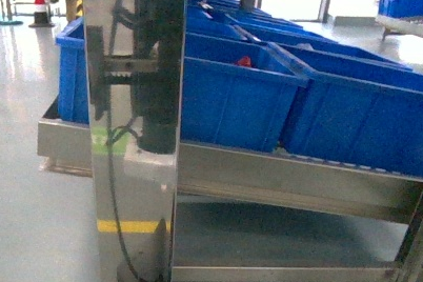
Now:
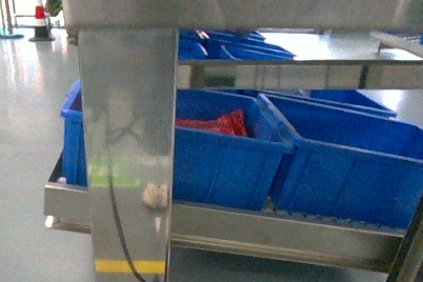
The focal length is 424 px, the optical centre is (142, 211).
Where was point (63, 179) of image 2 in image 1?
[59, 119]
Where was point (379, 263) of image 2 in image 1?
[399, 212]
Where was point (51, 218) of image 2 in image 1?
[45, 159]
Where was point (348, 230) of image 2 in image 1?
[367, 174]
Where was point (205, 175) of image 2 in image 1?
[213, 113]
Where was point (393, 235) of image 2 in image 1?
[415, 179]
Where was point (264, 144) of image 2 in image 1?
[277, 76]
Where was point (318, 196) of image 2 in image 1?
[333, 138]
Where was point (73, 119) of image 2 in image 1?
[70, 46]
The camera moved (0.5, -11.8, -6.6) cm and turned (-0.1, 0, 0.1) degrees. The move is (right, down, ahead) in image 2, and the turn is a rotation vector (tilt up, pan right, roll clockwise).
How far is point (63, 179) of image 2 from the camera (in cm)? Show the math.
Match in image 1: (59, 119)
Lens distortion: small
Corrected for the turn = (59, 119) rotated by (0.1, 0, -0.1) degrees = (59, 118)
Disparity in y = 118 - 179 = -61 px
Pixels from centre = 118 - 211 = -93 px
Depth = (focal length * move down - pixels from centre * move ahead) / disparity = (424 * (-11.8) - (-93) * (-6.6)) / (-61) = (-5003.2 - 613.8) / (-61) = -5617 / (-61) = 92.1 cm
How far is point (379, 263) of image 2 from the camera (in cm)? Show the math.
Match in image 1: (399, 212)
Lens distortion: small
Corrected for the turn = (399, 212) rotated by (0.1, 0, -0.1) degrees = (399, 211)
Disparity in y = 211 - 263 = -52 px
Pixels from centre = 211 - 211 = 0 px
Depth = (focal length * move down - pixels from centre * move ahead) / disparity = (424 * (-11.8) - 0 * (-6.6)) / (-52) = (-5003.2 - 0) / (-52) = -5003.2 / (-52) = 96.2 cm
